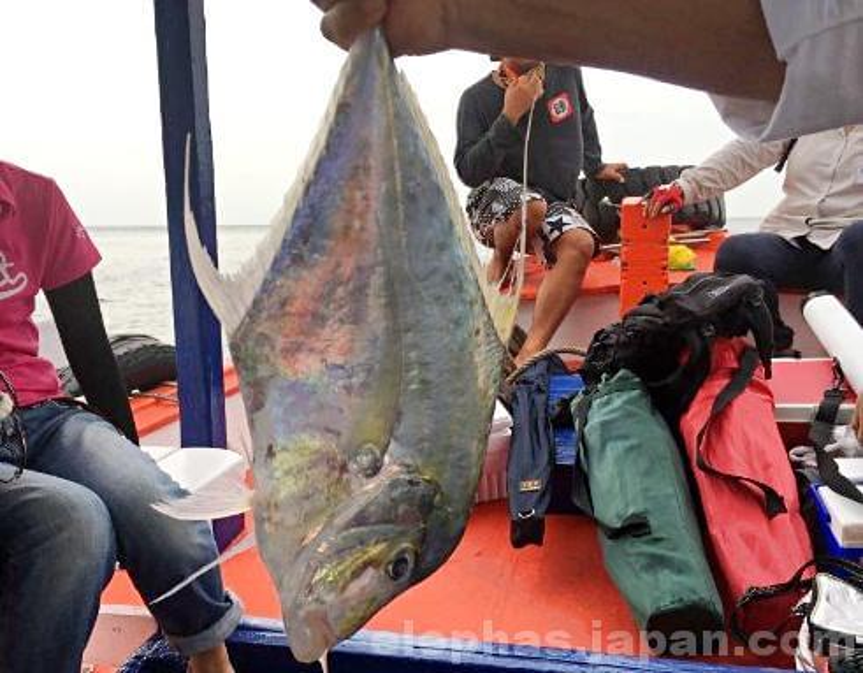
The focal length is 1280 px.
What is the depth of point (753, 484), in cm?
226.9
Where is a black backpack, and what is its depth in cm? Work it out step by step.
Location: (686, 336)
Edges: (584, 378), (777, 299)
Span in the image = √((777 − 584)² + (378 − 299)²) = 209 px
Physical span ≈ 42.4 cm
Depth = focal length × physical span ÷ span in the image = 1280 × 42.4 ÷ 209 = 259.7 cm
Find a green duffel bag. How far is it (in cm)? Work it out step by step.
Location: (644, 510)
Edges: (601, 383), (700, 647)
Span in the image = √((700 − 601)² + (647 − 383)²) = 282 px
Physical span ≈ 50.0 cm
Depth = focal length × physical span ÷ span in the image = 1280 × 50.0 ÷ 282 = 227.0 cm
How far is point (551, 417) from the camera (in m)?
2.774
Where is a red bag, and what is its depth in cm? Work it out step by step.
Location: (744, 484)
Edges: (723, 340), (768, 628)
Span in the image = √((768 − 723)² + (628 − 340)²) = 291 px
Physical span ≈ 52.4 cm
Depth = focal length × physical span ÷ span in the image = 1280 × 52.4 ÷ 291 = 230.5 cm
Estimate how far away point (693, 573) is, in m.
2.130
